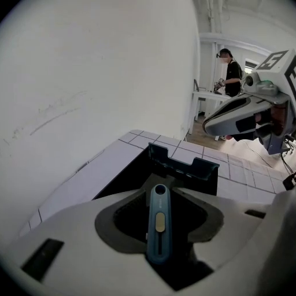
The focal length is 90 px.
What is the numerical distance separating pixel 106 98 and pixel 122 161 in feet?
0.549

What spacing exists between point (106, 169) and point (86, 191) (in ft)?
0.202

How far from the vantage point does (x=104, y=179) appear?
0.165 m

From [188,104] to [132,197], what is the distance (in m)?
1.223

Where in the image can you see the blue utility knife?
[158,222]

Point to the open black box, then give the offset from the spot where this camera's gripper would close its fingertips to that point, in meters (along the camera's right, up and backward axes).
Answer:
[129,181], offset (-0.049, -0.003, -0.029)

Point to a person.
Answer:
(231, 72)

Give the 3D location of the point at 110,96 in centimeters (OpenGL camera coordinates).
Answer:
(-10.4, 13.8, -21.1)

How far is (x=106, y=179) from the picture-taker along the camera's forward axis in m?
0.165

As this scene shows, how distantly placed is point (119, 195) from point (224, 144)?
69.07 inches

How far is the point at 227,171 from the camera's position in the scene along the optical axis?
0.466 feet

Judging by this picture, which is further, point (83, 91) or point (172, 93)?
point (172, 93)

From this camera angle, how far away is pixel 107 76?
179 millimetres

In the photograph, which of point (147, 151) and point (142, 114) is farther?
point (142, 114)

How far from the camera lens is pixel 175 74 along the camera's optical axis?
0.471m

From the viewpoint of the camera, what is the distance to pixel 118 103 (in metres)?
0.238

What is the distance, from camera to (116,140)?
0.272 metres

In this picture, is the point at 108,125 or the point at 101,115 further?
the point at 108,125

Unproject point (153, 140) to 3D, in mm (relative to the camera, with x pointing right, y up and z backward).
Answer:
(16, 21, -254)

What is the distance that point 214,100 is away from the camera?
1.575 metres
